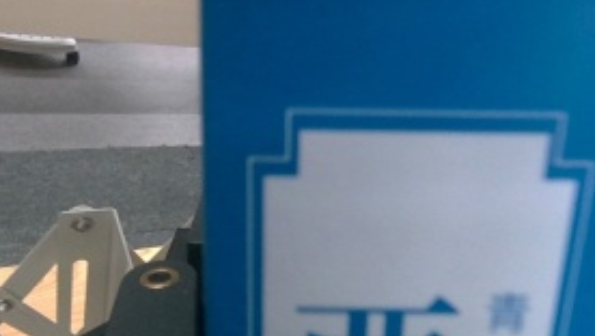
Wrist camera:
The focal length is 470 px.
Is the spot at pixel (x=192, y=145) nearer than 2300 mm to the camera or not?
Yes
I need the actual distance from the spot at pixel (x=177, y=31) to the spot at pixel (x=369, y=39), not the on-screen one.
1460 mm
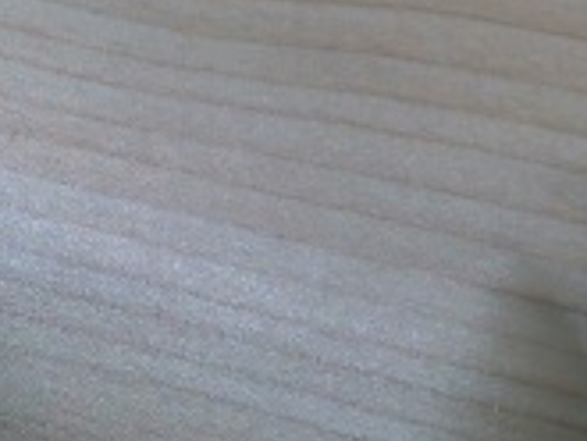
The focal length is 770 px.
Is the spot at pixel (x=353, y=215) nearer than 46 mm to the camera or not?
No
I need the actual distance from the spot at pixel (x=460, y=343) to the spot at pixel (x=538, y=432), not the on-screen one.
14 mm
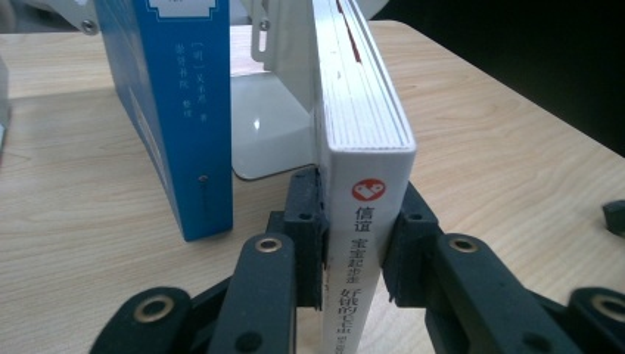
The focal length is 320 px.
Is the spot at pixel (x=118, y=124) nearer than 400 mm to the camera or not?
Yes
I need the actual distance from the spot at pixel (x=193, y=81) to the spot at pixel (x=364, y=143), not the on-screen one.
79 mm
